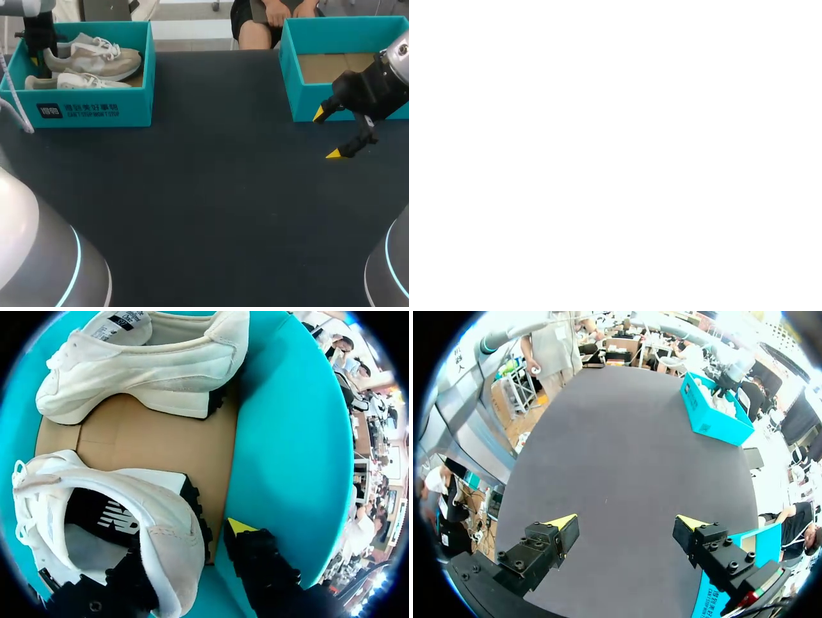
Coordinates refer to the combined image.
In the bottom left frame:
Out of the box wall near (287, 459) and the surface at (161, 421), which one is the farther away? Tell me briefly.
The surface at (161, 421), it's more distant.
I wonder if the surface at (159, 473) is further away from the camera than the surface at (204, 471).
Nope.
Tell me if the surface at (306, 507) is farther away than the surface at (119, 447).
Nope.
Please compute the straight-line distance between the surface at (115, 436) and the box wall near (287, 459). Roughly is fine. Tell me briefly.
Around 0.17 m.
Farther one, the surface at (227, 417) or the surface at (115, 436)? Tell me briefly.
The surface at (227, 417).
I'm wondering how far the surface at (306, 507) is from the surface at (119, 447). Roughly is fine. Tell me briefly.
About 0.18 m apart.
